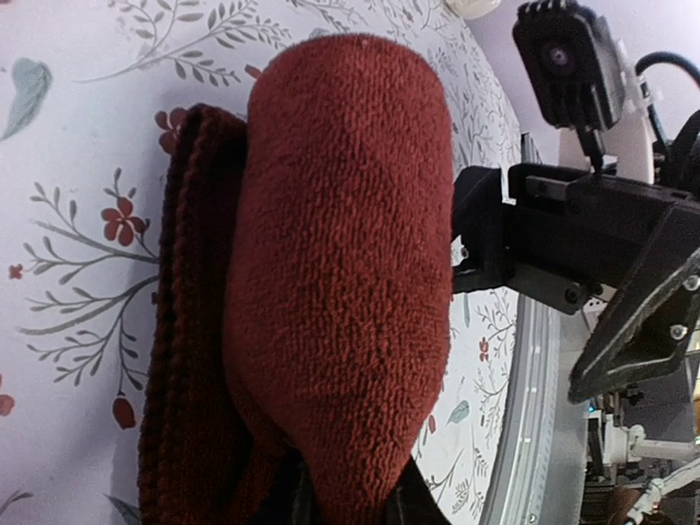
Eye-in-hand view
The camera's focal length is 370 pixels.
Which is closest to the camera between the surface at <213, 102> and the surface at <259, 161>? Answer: The surface at <259, 161>.
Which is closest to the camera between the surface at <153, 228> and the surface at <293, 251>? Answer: The surface at <293, 251>.
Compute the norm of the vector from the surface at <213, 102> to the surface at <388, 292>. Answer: 9.4 centimeters.
